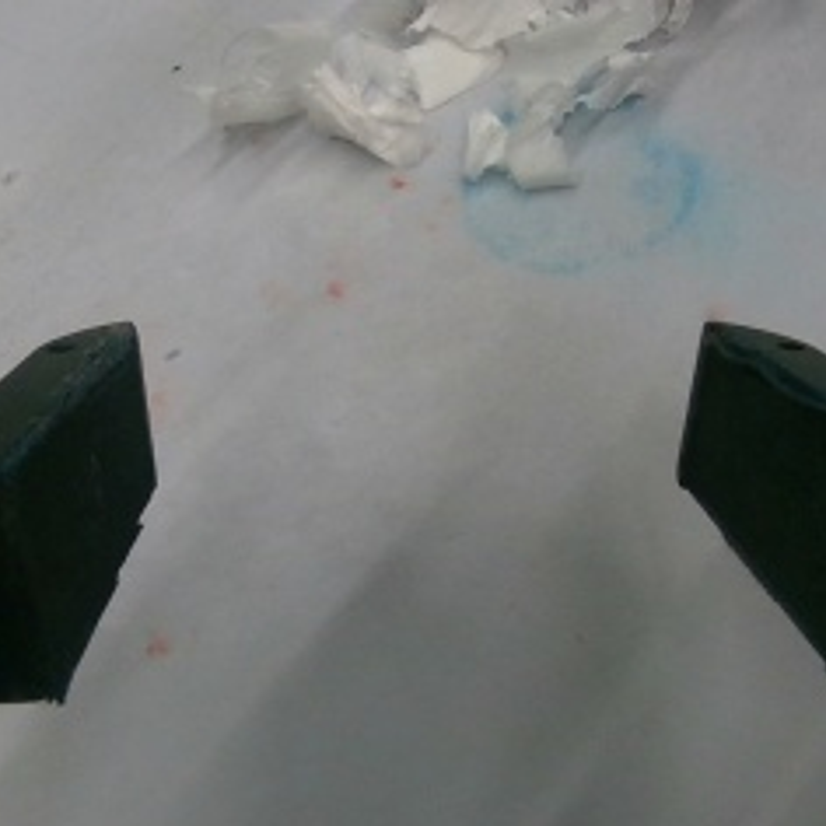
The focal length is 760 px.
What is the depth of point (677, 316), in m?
0.13
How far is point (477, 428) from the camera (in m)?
0.13
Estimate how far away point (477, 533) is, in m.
0.12
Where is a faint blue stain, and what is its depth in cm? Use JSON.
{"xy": [572, 232], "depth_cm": 14.4}
